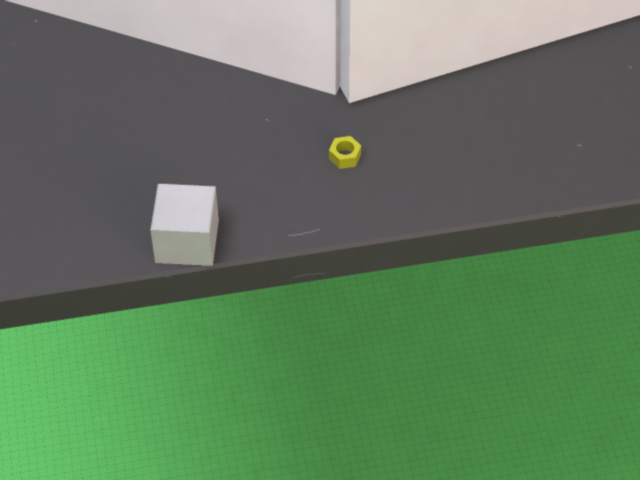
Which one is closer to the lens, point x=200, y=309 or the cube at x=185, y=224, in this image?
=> cube at x=185, y=224
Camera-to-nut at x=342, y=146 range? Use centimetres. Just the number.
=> 95.7
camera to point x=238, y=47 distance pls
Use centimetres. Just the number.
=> 98.5
